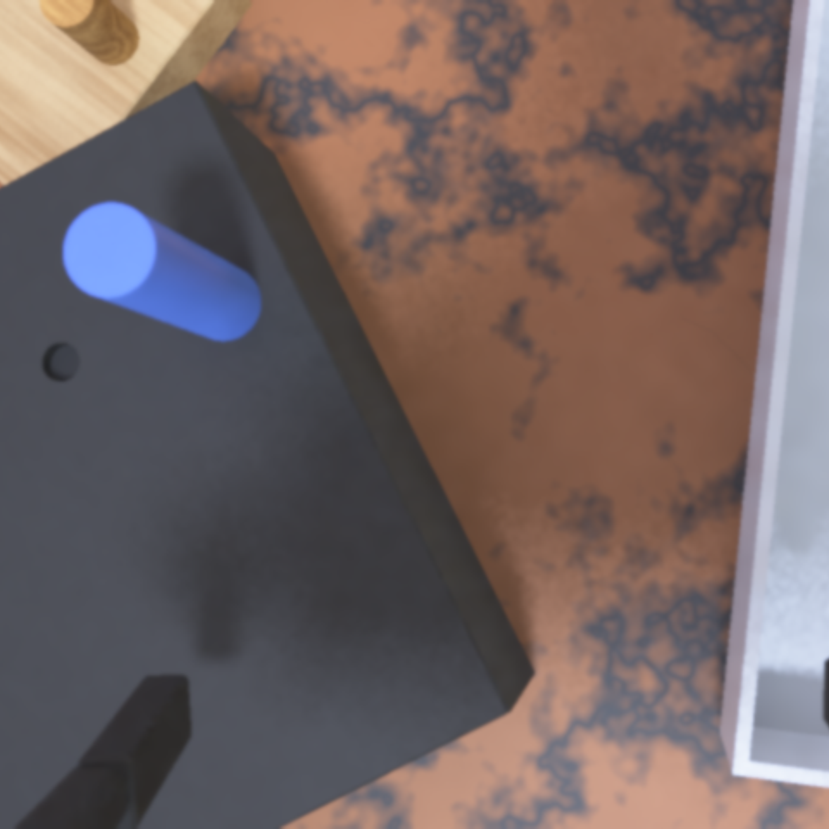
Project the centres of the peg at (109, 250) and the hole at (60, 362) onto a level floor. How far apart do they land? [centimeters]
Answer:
3
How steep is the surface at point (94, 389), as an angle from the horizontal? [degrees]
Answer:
0
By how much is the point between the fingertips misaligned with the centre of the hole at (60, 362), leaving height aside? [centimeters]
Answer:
9
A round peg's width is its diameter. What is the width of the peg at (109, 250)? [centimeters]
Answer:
1
